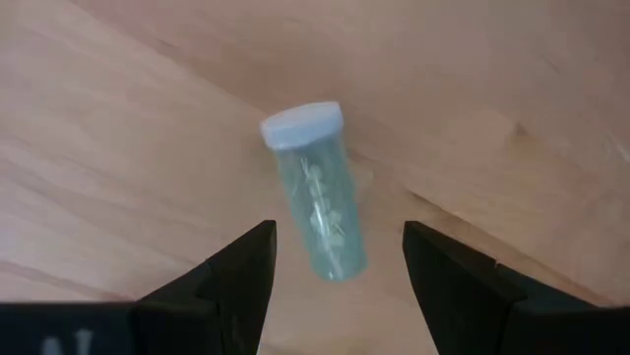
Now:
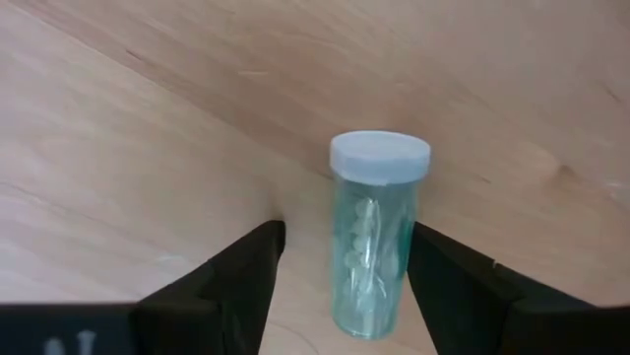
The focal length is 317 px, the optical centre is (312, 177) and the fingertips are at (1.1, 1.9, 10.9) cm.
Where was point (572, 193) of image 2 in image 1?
[528, 152]
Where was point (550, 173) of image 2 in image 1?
[508, 134]
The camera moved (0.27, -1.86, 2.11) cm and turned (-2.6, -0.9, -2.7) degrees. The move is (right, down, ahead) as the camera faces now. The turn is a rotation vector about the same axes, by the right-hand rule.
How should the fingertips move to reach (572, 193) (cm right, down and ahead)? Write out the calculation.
Same point in image 1: (528, 152)
Lens distortion: small
Without the rotation = (528, 152) rotated by (2.6, 0.9, 2.7) degrees = (538, 148)
Parallax in y = 148 − 193 = -45 px
Pixels from centre = 148 − 177 = -29 px
Depth = (focal length × move down − pixels from centre × move ahead) ÷ parallax = (317 × (-1.86) − (-29) × 2.11) ÷ (-45) = (-589.62 − (-61.19)) ÷ (-45) = -528.43 ÷ (-45) = 11.7 cm
Right of the camera = (x − centre x) × depth ÷ focal length = (572 − 312) × 11.7 ÷ 317 = 9.6 cm
Down from the camera = (y − centre y) × depth ÷ focal length = (193 − 177) × 11.7 ÷ 317 = 0.6 cm
From the fingertips = (right, down, depth) − fingertips = (9.6, 0.6, 11.7) − (1.1, 1.9, 10.9) = (8.5, -1.3, 0.8) cm
Would the fingertips close on that exact spot? no
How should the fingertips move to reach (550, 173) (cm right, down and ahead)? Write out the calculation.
Same point in image 1: (508, 134)
Lens distortion: small
Without the rotation = (508, 134) rotated by (2.6, 0.9, 2.7) degrees = (518, 128)
Parallax in y = 128 − 173 = -45 px
Pixels from centre = 128 − 177 = -49 px
Depth = (focal length × move down − pixels from centre × move ahead) ÷ parallax = (317 × (-1.86) − (-49) × 2.11) ÷ (-45) = (-589.62 − (-103.39)) ÷ (-45) = -486.23 ÷ (-45) = 10.8 cm
Right of the camera = (x − centre x) × depth ÷ focal length = (550 − 312) × 10.8 ÷ 317 = 8.1 cm
Down from the camera = (y − centre y) × depth ÷ focal length = (173 − 177) × 10.8 ÷ 317 = -0.1 cm
From the fingertips = (right, down, depth) − fingertips = (8.1, -0.1, 10.8) − (1.1, 1.9, 10.9) = (7.0, -2.0, -0.1) cm
Would the fingertips close on that exact spot? no
